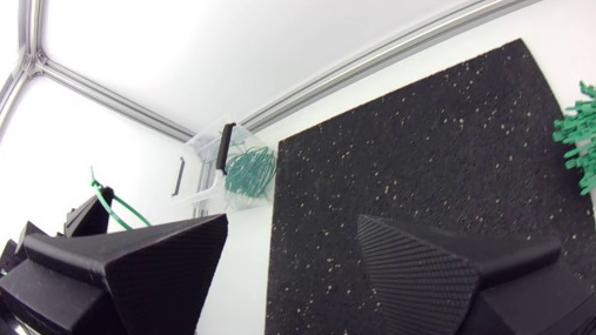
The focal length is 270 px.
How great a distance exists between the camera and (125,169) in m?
0.710

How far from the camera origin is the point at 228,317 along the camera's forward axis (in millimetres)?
607

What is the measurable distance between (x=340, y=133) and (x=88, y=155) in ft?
2.365

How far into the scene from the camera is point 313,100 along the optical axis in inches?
25.65

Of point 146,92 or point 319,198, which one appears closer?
point 319,198

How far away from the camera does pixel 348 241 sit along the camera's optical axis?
0.443m

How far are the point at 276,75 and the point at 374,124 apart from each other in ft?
0.954

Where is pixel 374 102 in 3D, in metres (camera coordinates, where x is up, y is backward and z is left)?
(0.127, -0.503, -0.151)

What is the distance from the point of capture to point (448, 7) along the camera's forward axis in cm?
39.9

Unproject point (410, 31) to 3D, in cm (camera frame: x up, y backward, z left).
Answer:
(27.3, -45.6, -23.1)

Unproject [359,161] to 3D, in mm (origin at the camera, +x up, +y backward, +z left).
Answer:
(10, -484, -113)

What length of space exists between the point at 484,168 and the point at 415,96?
0.188 meters

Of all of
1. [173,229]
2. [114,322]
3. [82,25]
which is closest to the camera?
[114,322]

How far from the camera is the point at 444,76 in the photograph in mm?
402

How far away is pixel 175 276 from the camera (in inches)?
2.70

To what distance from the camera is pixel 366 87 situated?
1.800 feet

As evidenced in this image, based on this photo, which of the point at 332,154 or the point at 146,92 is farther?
the point at 146,92

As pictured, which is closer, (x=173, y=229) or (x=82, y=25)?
(x=173, y=229)

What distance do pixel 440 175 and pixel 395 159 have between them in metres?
0.088

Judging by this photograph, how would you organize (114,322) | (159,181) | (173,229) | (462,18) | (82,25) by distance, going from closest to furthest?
(114,322)
(173,229)
(462,18)
(82,25)
(159,181)

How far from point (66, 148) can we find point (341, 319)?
83.0cm

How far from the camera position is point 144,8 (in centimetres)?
43.2

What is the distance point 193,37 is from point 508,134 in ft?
2.102
